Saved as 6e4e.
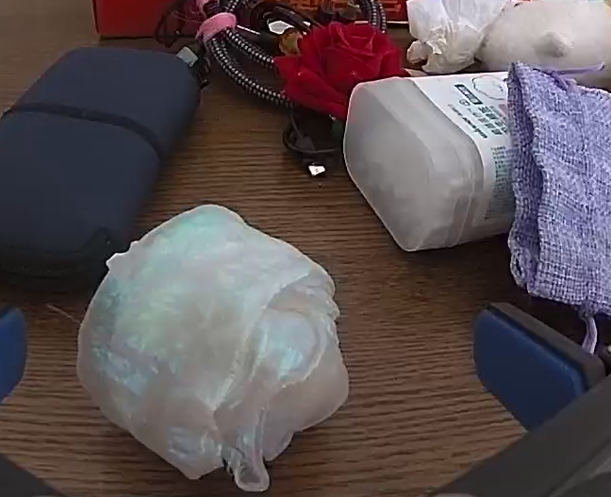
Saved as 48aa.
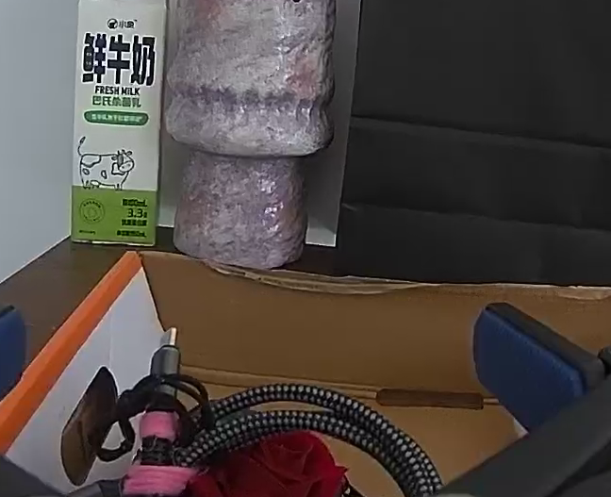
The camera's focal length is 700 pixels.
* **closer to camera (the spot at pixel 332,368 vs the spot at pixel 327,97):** spot at pixel 332,368
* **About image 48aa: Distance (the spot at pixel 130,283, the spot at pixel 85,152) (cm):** 25.0
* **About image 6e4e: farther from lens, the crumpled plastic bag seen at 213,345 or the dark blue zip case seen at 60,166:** dark blue zip case
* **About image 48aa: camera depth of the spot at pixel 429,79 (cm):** 49.1
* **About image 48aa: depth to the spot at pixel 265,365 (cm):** 37.1
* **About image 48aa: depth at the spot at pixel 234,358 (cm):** 37.0
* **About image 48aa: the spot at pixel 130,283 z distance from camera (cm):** 32.9
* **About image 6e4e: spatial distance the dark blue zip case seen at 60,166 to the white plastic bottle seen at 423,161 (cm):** 12.2
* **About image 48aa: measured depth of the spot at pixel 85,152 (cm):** 54.2
